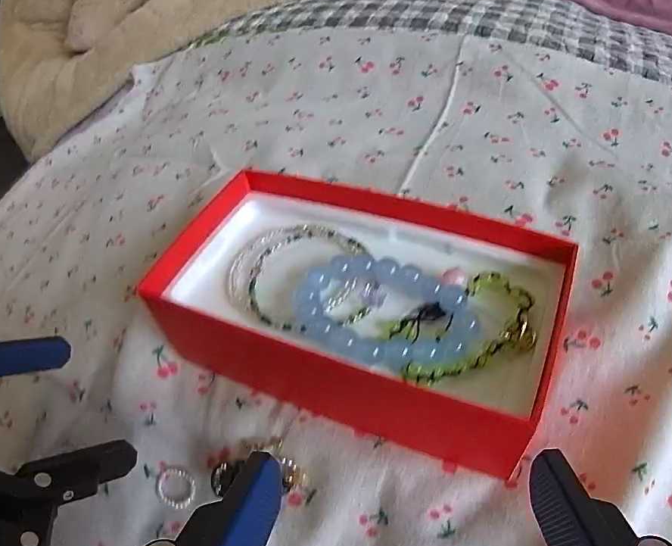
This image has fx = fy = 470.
<question>The surface at [472, 351] is how far from the camera?
a. 80 mm b. 175 mm</question>
<answer>b.</answer>
<question>Is the distance from the camera to the red box near [344, 390] smaller than the distance from the camera to the surface at [430, 166]?
a. No b. Yes</question>
<answer>b.</answer>
<question>Say the depth of the surface at [310, 332].
a. 123 mm b. 425 mm c. 281 mm d. 186 mm</question>
<answer>d.</answer>
<question>how far away is the surface at [671, 478] from the camera in this shot
a. 42 mm b. 78 mm c. 147 mm d. 22 mm</question>
<answer>c.</answer>
<question>From the surface at [310, 332], how far is the red box near [344, 390]?
a. 28 mm b. 4 mm c. 15 mm d. 8 mm</question>
<answer>a.</answer>
<question>what is distance of the surface at [409, 186] to the camera
a. 1023 mm b. 292 mm c. 673 mm d. 444 mm</question>
<answer>b.</answer>
<question>Looking at this photo, what's the depth of the surface at [613, 49]?
a. 1334 mm b. 675 mm c. 2637 mm d. 341 mm</question>
<answer>d.</answer>
<question>what depth is the surface at [341, 17] at
a. 436 mm b. 239 mm c. 795 mm d. 1452 mm</question>
<answer>a.</answer>
